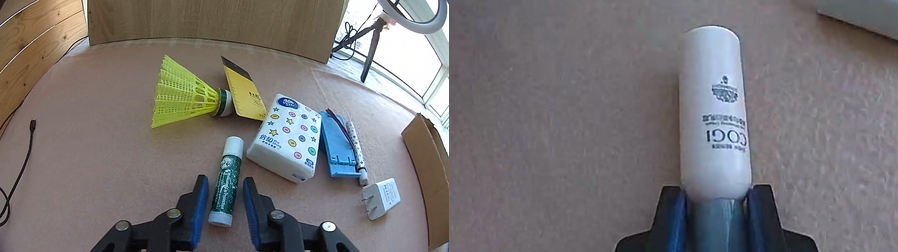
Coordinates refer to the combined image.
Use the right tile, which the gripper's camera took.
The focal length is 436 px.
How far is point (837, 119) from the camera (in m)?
0.14
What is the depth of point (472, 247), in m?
0.12
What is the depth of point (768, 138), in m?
0.14
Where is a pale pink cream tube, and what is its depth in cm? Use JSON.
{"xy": [713, 108], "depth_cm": 12.3}
